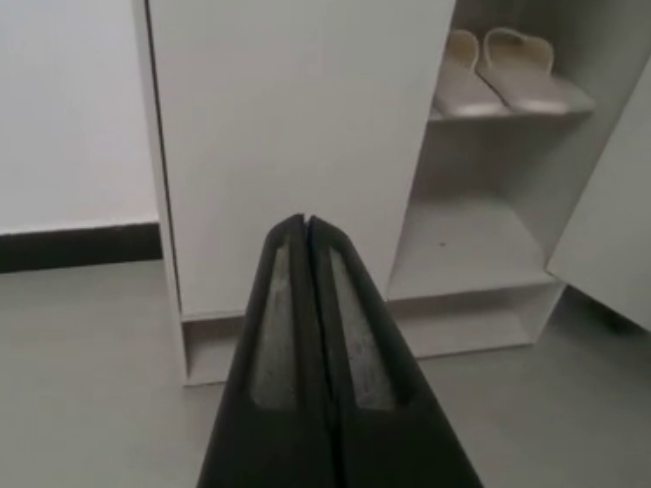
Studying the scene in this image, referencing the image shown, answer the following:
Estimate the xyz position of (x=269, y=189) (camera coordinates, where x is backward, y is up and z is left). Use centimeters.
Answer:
(-52.6, 5.1, 5.3)

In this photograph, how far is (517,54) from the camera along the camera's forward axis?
699mm

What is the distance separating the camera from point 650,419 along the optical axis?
0.779 m

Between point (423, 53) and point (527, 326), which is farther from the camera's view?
point (527, 326)

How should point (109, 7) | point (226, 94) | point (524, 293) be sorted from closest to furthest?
point (226, 94) → point (109, 7) → point (524, 293)

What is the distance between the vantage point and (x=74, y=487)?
1.998ft

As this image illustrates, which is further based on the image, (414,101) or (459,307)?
(459,307)

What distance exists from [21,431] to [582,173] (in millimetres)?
735

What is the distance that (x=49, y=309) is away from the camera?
769 mm

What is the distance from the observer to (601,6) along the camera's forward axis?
64.9 cm

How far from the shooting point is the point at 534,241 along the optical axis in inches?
31.67

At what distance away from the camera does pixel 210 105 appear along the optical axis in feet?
1.494

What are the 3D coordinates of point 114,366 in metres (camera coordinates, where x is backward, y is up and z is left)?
(-0.721, -0.163, 0.280)

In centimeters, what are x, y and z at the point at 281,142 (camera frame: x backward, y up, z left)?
(-49.9, 8.9, 4.0)

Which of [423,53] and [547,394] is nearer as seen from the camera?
[423,53]

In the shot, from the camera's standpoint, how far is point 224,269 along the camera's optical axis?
1.883ft

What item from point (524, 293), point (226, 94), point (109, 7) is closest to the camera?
point (226, 94)

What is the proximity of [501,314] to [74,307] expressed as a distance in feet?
2.014

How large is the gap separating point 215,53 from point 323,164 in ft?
0.480

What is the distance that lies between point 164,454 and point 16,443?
180 millimetres

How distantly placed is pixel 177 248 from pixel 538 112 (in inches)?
15.72

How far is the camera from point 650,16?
0.587m

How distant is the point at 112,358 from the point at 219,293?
0.788ft
